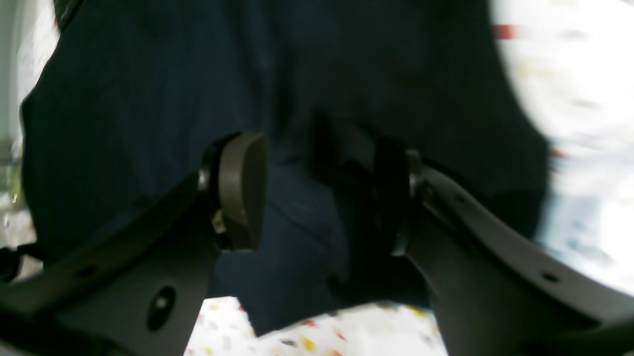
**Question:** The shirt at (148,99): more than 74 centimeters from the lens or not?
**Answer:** No.

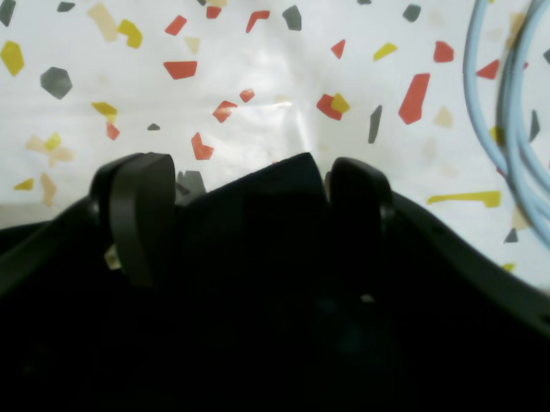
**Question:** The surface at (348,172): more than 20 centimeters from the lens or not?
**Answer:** No.

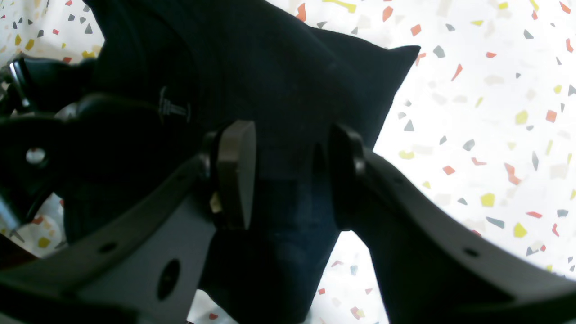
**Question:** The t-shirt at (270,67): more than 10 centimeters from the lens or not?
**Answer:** Yes.

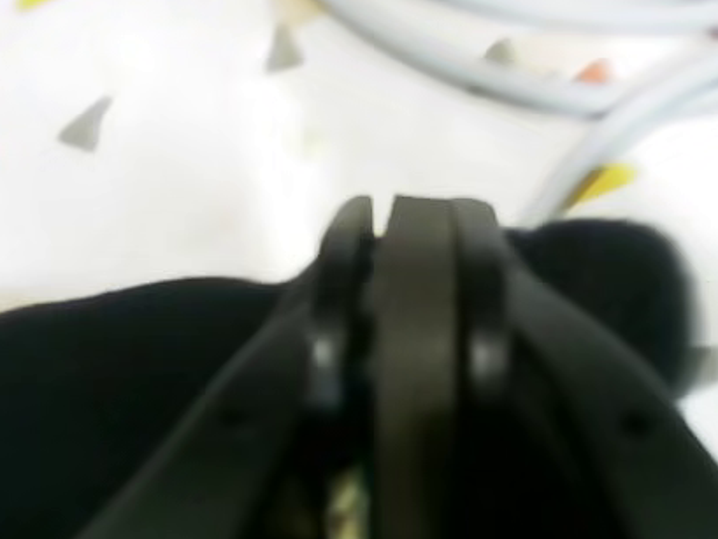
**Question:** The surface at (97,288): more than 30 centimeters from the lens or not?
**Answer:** No.

